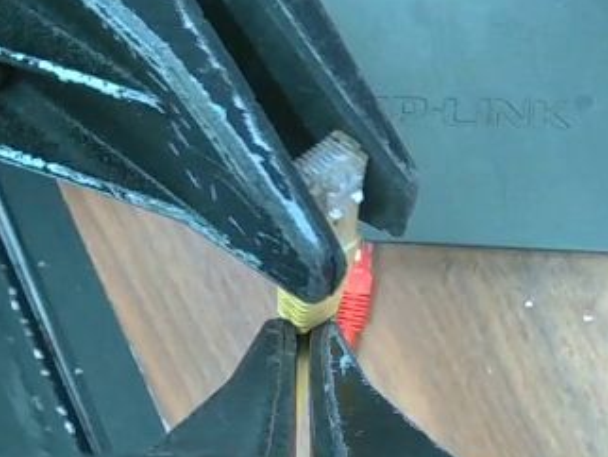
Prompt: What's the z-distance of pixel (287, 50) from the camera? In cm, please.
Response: Close to 11.0 centimetres.

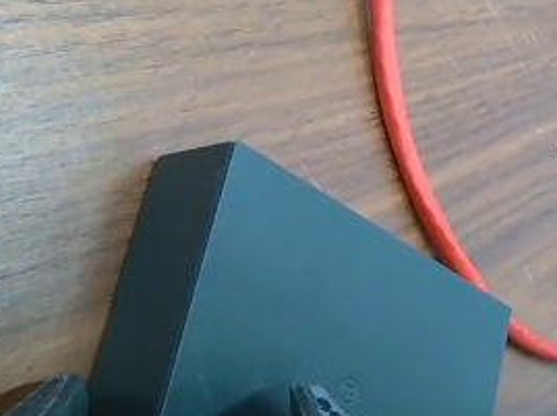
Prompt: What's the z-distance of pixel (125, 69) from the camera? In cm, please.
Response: Close to 16.3 centimetres.

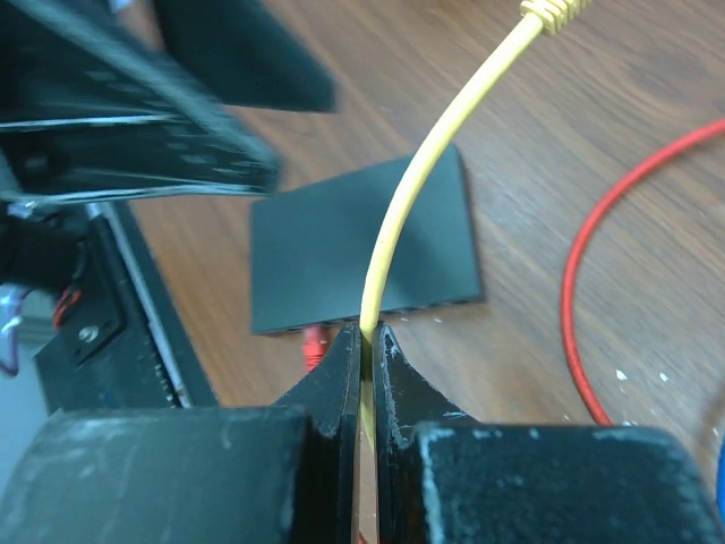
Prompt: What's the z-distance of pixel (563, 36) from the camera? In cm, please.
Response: Close to 28.9 centimetres.

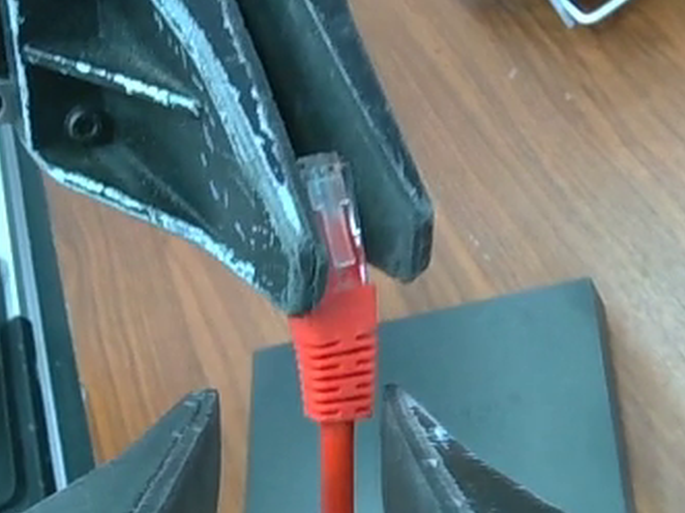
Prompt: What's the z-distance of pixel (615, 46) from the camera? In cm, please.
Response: Close to 40.2 centimetres.

